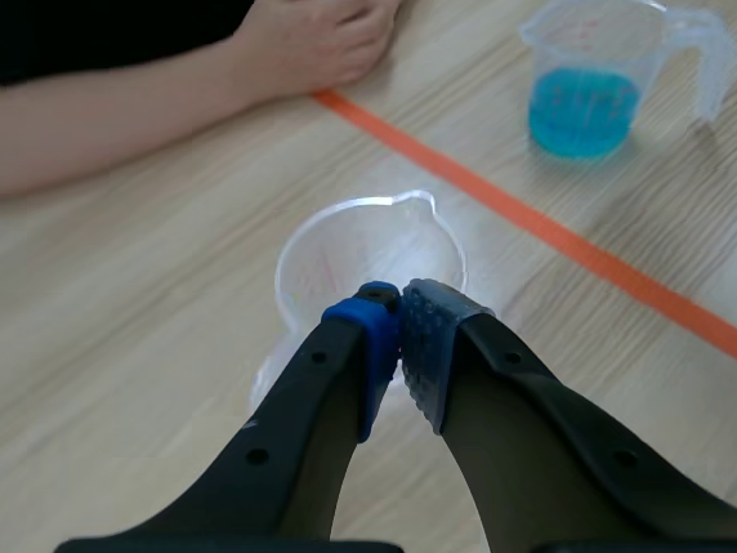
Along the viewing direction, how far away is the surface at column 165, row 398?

About 31.7 cm.

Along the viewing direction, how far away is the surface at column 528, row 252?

About 34.8 cm.

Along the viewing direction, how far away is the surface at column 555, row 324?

About 31.4 cm.

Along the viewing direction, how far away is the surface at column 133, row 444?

About 30.2 cm.

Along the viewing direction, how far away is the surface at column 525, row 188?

About 38.0 cm.

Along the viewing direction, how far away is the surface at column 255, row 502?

About 5.1 cm.

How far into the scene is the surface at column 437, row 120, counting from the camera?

About 43.7 cm.

